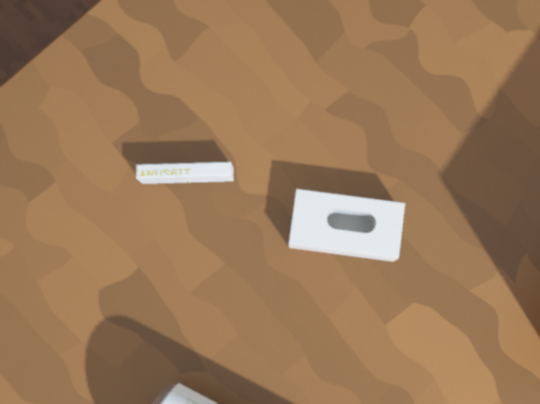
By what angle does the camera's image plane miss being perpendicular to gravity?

10 deg

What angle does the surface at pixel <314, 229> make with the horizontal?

0 deg

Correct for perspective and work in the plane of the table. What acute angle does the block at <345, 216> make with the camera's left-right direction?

8 deg

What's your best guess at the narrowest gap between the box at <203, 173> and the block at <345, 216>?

0.04 metres

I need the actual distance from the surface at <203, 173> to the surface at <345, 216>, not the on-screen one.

0.09 metres

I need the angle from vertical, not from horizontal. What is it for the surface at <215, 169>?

89 deg

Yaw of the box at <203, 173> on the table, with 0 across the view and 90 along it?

1 deg

